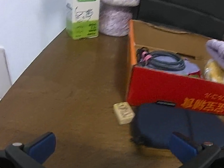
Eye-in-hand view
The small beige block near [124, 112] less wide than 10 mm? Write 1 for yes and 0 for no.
0
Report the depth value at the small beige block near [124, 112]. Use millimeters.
About 248 mm
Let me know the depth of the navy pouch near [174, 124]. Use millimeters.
About 216 mm
